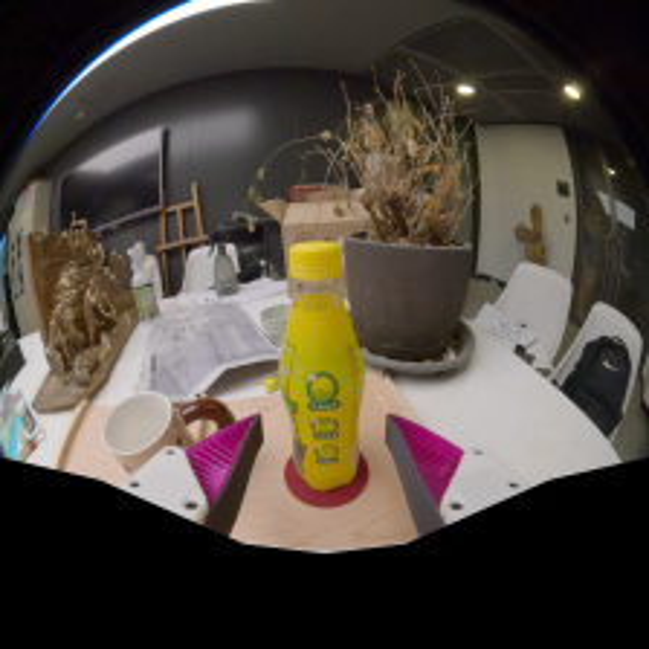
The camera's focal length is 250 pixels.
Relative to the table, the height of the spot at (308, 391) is 5 inches.
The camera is 10 inches above the table.
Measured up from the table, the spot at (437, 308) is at 5 inches.
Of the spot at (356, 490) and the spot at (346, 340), the spot at (346, 340) is higher.
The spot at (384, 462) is 0 inches above the table.
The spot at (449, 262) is 7 inches above the table.
